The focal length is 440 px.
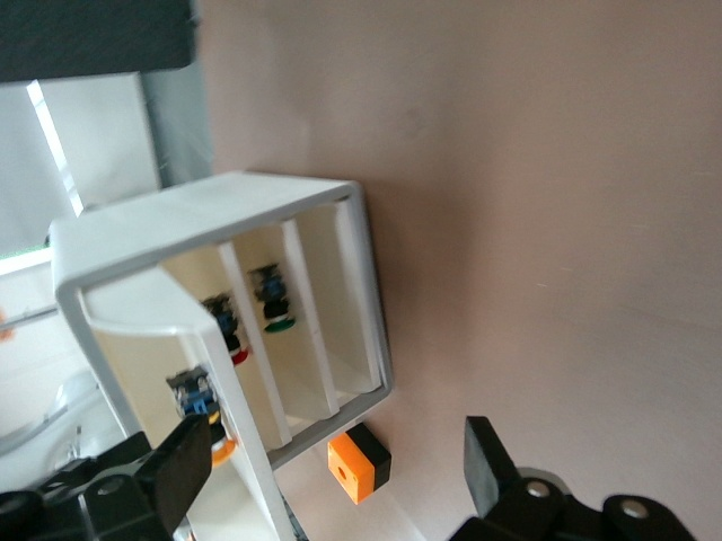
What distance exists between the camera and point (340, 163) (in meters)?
0.496

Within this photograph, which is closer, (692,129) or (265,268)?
(692,129)

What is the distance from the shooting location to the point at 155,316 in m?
0.264

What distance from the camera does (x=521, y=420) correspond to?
39.9 centimetres

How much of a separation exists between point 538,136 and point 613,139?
0.049 m

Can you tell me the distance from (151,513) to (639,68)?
290 millimetres

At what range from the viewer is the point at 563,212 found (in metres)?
0.298

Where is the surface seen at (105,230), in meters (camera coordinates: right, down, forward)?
(-0.275, -0.047, 0.460)

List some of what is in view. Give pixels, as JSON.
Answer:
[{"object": "button", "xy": [204, 409]}]

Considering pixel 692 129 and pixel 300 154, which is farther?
pixel 300 154

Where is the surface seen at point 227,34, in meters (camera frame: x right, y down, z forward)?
(-0.194, -0.340, 0.612)

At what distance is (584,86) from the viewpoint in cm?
25.9

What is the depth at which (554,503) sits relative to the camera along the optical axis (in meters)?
0.101

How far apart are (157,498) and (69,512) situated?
0.062ft

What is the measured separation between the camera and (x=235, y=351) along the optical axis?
0.491m

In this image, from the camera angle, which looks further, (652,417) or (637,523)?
(652,417)

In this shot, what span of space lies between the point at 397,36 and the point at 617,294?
266 millimetres

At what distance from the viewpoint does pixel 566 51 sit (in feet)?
0.856
